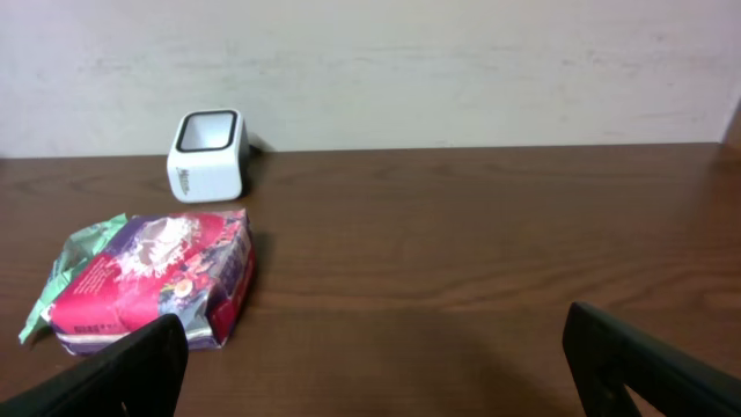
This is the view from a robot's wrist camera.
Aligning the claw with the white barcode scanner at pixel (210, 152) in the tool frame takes 0.20 m left and 0.06 m down.
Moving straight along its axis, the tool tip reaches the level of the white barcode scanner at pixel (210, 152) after 0.38 m.
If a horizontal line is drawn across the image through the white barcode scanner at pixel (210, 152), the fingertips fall below it.
